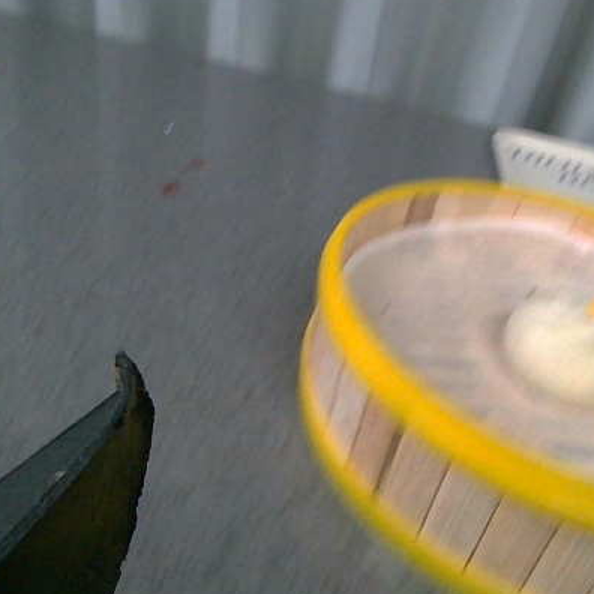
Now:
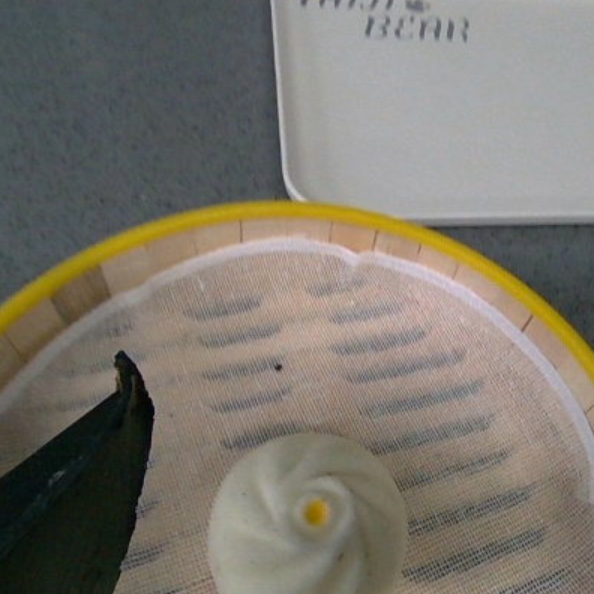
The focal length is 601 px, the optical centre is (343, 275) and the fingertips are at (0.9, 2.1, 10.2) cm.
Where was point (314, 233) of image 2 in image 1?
[563, 221]
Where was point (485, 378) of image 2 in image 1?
out of view
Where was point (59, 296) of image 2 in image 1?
[415, 200]
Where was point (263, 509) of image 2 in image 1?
[554, 309]
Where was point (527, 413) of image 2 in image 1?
out of view
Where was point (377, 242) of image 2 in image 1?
out of view
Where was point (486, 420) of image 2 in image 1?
out of view
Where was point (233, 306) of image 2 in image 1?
[499, 258]
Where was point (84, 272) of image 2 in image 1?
[429, 193]
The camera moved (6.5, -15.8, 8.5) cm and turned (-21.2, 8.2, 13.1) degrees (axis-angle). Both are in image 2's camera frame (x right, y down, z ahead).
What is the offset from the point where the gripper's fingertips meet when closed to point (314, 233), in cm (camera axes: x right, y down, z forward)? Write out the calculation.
In image 1: (563, 221)
Lens distortion: small
Without the rotation = (563, 221) rotated by (21.2, -8.2, -13.1) degrees = (444, -58)
Shift in y = -58 - 233 = -291 px
Pixels from centre = -58 - 275 = -333 px
Depth = (focal length * move down - pixels from centre * move ahead) / shift = (601 * (-15.8) - (-333) * 8.5) / (-291) = (-9495.8 - (-2830.5)) / (-291) = -6665.3 / (-291) = 22.9 cm
Right of the camera = (x - centre x) * depth / focal length = (314 - 343) * 22.9 / 601 = -1.1 cm
Down from the camera = (y - centre y) * depth / focal length = (233 - 275) * 22.9 / 601 = -1.6 cm
From the fingertips = (right, down, depth) - fingertips = (-1.1, -1.6, 22.9) - (0.9, 2.1, 10.2) = (-2.0, -3.7, 12.7) cm
Would the fingertips close on that exact spot? no
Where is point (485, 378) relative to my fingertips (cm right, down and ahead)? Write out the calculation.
In image 1: out of view, so can't triangulate
Depth by eye ≈ 22.5 cm
Right of the camera = (x - centre x) * depth / focal length = (485 - 343) * 22.5 / 601 = 5.3 cm
Down from the camera = (y - centre y) * depth / focal length = (378 - 275) * 22.5 / 601 = 3.9 cm
From the fingertips = (right, down, depth) - fingertips = (5.3, 3.9, 22.5) - (0.9, 2.1, 10.2) = (4.4, 1.8, 12.3) cm
Would the fingertips close on that exact spot? no
